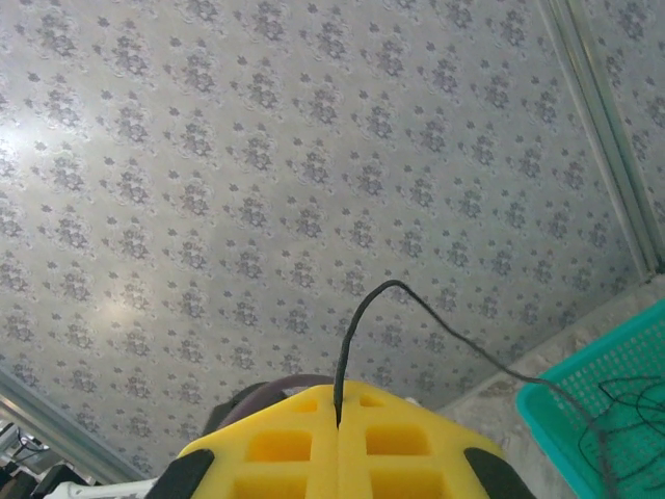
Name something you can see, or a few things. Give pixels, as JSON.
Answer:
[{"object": "black cable", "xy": [348, 333]}]

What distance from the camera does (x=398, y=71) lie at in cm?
57.5

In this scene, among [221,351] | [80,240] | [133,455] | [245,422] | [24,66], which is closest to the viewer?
[245,422]

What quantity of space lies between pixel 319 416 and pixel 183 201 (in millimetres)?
573

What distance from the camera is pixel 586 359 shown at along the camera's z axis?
53.9 centimetres

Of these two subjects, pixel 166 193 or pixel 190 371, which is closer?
pixel 166 193

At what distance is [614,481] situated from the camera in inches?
19.70

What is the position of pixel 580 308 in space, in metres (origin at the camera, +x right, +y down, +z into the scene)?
(0.470, 0.111, 0.768)

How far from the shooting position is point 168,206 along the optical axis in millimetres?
594

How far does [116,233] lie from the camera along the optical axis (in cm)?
59.7

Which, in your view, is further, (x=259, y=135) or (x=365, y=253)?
(x=365, y=253)

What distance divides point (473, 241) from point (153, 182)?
20.18 inches

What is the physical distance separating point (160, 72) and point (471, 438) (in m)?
0.59

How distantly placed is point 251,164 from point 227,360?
0.34 m

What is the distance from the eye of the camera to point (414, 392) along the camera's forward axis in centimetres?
77.8

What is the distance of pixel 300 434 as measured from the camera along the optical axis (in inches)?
2.82

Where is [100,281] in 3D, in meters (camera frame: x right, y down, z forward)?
(-0.358, 0.048, 0.618)

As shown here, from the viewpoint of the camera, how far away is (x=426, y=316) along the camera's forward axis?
723 mm
